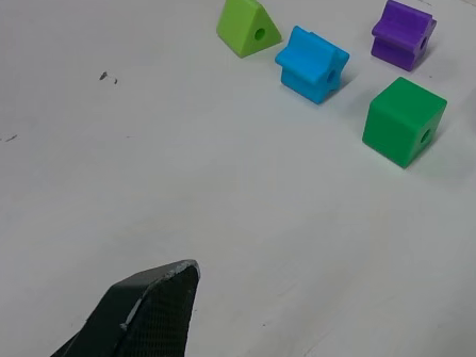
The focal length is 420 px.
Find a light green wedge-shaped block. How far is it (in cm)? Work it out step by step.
Pixel: (245, 29)
Endpoints: (227, 43), (263, 7)
Apparent size = sqrt((263 - 227)**2 + (43 - 7)**2) = 51 px
True size ~ 3.2 cm
Depth = focal length * true size / apparent size = 420 * 3.2 / 51 = 26.4 cm
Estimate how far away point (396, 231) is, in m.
0.19
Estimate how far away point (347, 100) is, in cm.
24.3
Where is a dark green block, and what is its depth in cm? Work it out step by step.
Pixel: (404, 117)
Endpoints: (383, 154), (420, 87)
Apparent size = sqrt((420 - 383)**2 + (154 - 87)**2) = 77 px
True size ~ 3.8 cm
Depth = focal length * true size / apparent size = 420 * 3.8 / 77 = 20.7 cm
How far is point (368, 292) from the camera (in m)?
0.17
